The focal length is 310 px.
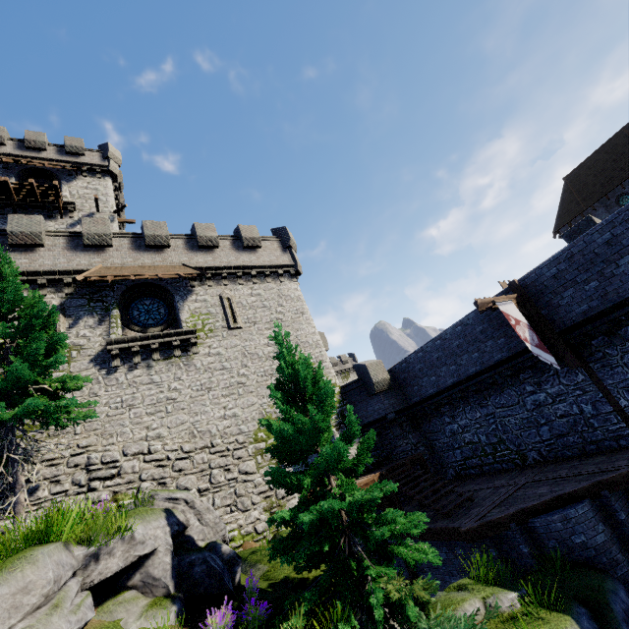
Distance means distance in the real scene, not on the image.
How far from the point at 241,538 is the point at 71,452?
7.56 metres

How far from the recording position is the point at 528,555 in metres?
9.32

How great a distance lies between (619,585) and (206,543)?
10.9 metres

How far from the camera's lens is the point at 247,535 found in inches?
509

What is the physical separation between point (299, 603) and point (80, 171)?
111ft

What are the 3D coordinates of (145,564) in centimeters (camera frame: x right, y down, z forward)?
(-402, 596, 749)

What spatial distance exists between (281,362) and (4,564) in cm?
641

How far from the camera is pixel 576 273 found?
11.6 m

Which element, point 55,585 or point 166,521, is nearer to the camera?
point 55,585

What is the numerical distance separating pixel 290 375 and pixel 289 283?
44.9ft

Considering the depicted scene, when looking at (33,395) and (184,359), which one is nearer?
(33,395)

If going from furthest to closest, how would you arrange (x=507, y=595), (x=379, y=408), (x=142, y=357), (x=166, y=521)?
1. (x=379, y=408)
2. (x=142, y=357)
3. (x=166, y=521)
4. (x=507, y=595)

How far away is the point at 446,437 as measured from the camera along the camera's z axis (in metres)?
17.8

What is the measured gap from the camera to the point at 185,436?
1466 cm

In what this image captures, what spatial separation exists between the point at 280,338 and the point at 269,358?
29.6 feet

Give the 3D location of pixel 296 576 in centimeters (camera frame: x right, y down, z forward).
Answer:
(-55, 797, 957)

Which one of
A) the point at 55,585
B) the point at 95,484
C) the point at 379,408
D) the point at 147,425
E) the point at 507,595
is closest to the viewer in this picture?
the point at 55,585

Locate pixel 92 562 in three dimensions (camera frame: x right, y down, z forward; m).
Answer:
(-4.50, 5.03, 6.38)

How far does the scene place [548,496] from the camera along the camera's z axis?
974 cm

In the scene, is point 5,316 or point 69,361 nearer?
point 5,316

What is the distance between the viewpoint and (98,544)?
6469 millimetres

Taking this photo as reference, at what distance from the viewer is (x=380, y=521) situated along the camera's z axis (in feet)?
23.6

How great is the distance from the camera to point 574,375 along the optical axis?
12.4m
